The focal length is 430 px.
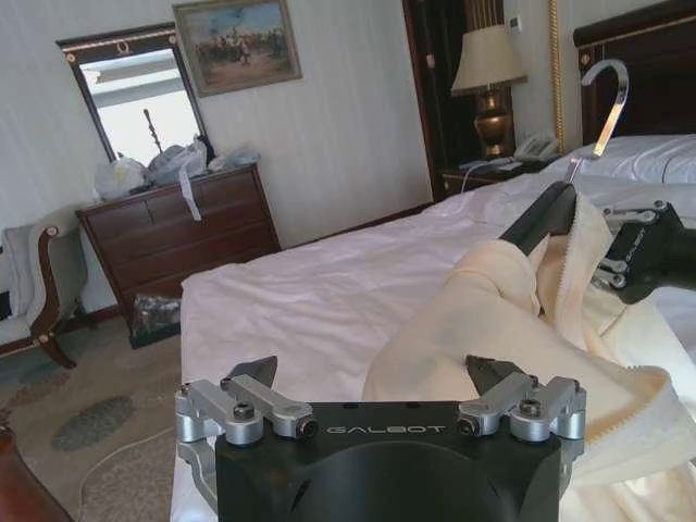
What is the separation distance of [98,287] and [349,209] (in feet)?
6.969

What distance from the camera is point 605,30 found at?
196.4 centimetres

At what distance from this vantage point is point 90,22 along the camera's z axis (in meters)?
2.854

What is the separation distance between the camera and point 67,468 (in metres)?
1.745

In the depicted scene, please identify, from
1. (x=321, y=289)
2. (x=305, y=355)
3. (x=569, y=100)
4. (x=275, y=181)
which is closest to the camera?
(x=305, y=355)

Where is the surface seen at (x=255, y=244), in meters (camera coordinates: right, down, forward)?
(-0.691, -0.165, 3.123)

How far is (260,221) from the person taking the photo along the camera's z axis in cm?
309.9

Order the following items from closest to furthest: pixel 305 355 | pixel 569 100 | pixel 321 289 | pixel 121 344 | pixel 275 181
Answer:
pixel 305 355, pixel 321 289, pixel 569 100, pixel 121 344, pixel 275 181

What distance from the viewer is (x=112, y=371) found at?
8.134 feet

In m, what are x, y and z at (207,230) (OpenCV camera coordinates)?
(-0.992, -0.256, 2.976)

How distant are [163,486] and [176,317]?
1.500 meters

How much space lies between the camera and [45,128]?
2.909 m

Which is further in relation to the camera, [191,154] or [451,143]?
[451,143]

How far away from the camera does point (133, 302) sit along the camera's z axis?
2909 mm

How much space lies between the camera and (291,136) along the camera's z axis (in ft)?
11.516

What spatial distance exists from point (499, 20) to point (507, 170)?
1.059m

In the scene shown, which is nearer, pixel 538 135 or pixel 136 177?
pixel 538 135

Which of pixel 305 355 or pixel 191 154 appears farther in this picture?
pixel 191 154

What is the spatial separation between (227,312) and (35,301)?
6.475 feet

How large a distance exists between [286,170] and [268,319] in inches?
103.12

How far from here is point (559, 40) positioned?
2.274 metres

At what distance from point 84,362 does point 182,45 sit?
2.280 metres

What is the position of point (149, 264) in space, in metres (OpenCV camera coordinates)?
(-1.360, -0.014, 2.898)
